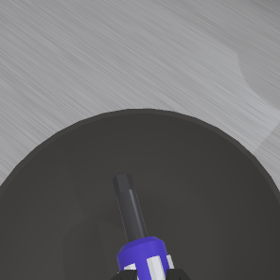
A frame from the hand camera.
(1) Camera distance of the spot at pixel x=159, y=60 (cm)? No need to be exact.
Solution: Around 26 cm
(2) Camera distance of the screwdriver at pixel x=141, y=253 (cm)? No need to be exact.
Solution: Around 17 cm
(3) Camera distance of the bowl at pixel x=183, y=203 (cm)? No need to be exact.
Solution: Around 21 cm
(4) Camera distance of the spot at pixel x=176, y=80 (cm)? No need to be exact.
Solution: Around 25 cm
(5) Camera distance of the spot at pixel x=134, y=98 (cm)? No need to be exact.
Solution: Around 24 cm
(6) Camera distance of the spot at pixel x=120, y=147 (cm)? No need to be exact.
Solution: Around 21 cm
